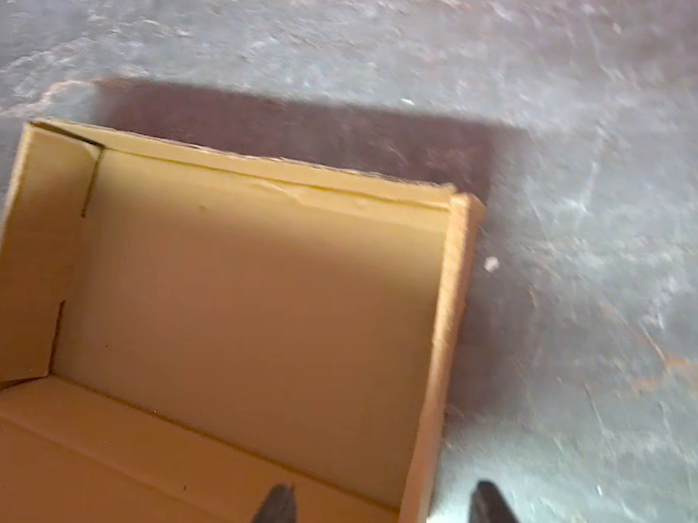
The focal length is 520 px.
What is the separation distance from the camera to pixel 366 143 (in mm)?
300

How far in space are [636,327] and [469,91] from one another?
142 mm

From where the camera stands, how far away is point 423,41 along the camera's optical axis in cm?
28.9

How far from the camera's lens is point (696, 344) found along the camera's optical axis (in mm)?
236

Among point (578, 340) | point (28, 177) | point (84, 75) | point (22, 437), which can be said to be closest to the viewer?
point (578, 340)

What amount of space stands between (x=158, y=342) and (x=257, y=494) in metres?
0.117

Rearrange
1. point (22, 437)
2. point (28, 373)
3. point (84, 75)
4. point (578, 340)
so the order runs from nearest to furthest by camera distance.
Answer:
point (578, 340), point (22, 437), point (28, 373), point (84, 75)

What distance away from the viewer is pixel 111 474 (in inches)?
11.23

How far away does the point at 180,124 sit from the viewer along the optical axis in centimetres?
35.1

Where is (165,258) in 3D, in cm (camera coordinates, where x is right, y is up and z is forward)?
(-11.9, 0.3, 34.8)

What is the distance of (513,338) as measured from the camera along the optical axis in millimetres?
266

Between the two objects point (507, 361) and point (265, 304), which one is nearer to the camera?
point (507, 361)

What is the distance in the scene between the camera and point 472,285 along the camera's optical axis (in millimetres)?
275

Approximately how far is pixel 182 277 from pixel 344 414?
0.439ft

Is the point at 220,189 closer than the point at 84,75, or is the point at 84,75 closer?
the point at 220,189

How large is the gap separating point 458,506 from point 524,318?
0.097m

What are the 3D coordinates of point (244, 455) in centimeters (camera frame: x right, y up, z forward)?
(-6.0, -10.5, 31.6)

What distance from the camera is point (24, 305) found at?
350mm

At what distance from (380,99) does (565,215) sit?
12.0 centimetres

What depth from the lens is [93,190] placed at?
374 mm

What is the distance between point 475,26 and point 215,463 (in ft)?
0.892

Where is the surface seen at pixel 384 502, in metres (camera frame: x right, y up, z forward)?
(0.020, -0.120, 0.286)

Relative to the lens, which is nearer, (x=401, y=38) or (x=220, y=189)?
(x=401, y=38)
